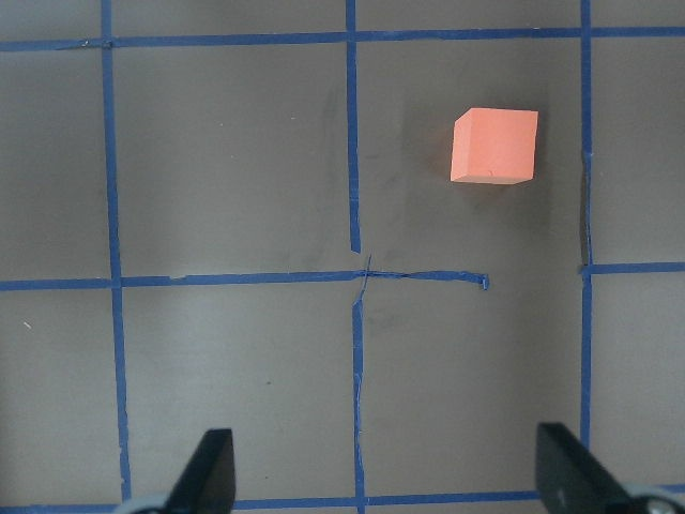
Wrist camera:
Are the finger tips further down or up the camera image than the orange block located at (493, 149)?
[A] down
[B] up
A
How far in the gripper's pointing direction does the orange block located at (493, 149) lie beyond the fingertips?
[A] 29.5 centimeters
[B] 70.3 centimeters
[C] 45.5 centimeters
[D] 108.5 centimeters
A
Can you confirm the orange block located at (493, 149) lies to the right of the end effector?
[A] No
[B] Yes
B
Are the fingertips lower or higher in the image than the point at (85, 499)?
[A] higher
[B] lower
A
